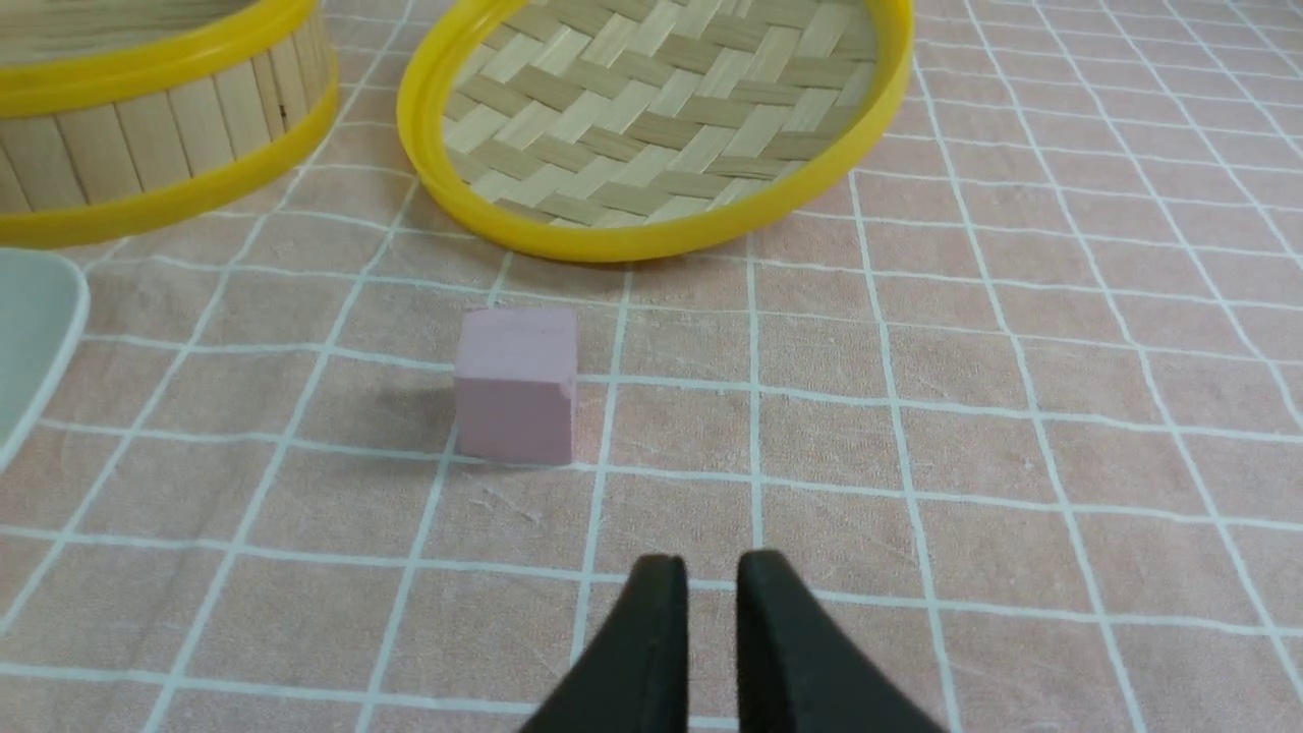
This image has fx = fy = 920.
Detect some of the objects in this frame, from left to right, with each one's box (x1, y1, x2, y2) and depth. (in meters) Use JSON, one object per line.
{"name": "yellow woven basket", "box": [0, 0, 338, 247], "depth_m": 0.334}
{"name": "white bowl", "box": [0, 248, 90, 472], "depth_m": 0.295}
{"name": "yellow woven basket", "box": [398, 0, 913, 263], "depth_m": 0.418}
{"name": "pink cube", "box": [454, 307, 578, 465], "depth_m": 0.265}

